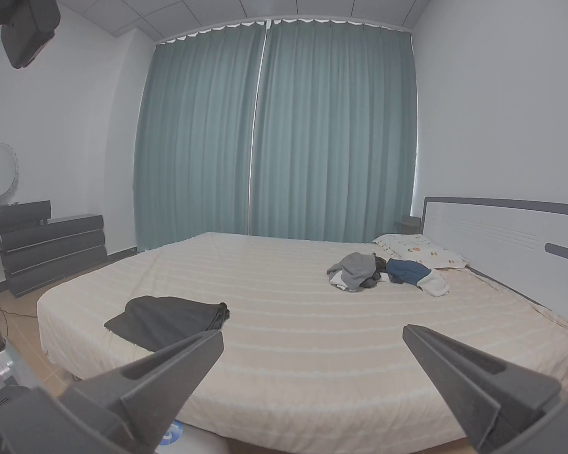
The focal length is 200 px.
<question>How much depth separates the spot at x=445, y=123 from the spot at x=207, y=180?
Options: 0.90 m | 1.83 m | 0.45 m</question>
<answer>0.90 m</answer>
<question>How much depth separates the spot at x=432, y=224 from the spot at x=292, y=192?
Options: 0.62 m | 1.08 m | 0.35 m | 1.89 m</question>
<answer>0.62 m</answer>
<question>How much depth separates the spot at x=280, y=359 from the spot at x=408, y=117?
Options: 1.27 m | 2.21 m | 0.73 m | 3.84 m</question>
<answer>1.27 m</answer>
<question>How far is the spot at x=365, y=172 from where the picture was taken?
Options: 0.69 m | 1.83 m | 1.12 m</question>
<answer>1.83 m</answer>
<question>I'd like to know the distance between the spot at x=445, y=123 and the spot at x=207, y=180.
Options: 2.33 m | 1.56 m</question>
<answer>2.33 m</answer>
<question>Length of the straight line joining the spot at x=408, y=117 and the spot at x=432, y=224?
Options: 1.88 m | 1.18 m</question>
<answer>1.18 m</answer>
